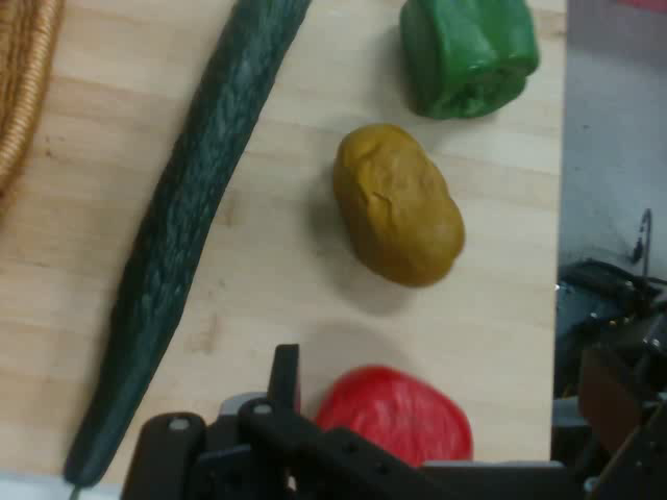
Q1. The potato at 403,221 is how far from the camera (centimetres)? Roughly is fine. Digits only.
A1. 31

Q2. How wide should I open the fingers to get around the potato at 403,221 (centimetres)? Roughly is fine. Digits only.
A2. 6

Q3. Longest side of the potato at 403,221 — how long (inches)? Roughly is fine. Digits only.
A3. 4

